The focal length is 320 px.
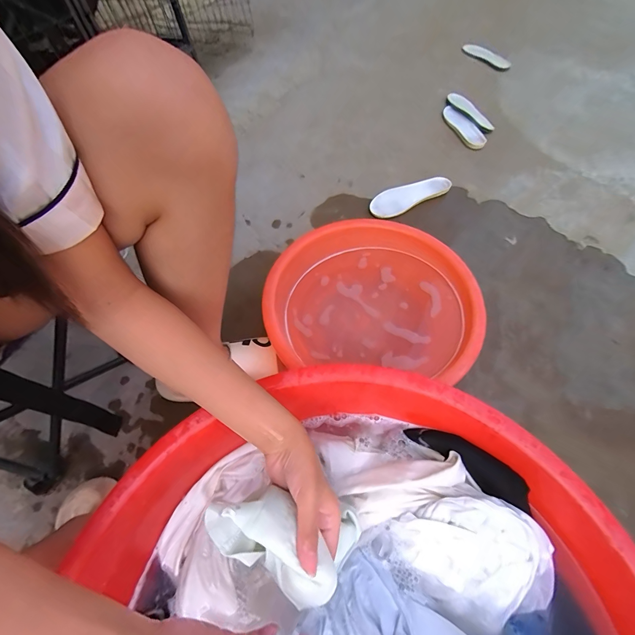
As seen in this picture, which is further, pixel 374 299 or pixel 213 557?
pixel 374 299

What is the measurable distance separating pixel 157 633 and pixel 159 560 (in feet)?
0.469

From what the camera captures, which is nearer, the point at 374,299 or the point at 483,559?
the point at 483,559

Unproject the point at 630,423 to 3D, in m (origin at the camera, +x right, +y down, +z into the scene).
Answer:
(0.541, 0.184, 0.551)

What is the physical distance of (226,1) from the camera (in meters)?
1.385

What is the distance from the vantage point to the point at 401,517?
1.206ft

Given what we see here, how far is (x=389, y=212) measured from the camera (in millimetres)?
815

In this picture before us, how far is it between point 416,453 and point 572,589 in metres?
0.195

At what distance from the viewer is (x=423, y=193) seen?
0.821 metres

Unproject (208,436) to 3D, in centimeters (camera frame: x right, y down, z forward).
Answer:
(-13.2, 14.3, 38.4)

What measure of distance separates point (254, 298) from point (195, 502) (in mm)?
392

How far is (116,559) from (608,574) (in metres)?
0.503

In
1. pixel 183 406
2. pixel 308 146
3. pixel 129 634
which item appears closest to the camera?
pixel 129 634

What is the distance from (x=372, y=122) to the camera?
3.114 ft

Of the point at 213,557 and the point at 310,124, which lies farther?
the point at 310,124

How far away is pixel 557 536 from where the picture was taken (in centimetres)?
34.7

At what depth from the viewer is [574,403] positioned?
56.3 cm

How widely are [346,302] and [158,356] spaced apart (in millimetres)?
359

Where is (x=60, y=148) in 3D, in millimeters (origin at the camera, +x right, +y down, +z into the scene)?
(-166, -109, 206)

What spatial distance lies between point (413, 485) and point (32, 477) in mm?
566

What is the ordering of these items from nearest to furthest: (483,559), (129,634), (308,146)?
(129,634) → (483,559) → (308,146)

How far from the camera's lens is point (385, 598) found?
33.4cm

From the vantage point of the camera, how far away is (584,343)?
61.3 centimetres
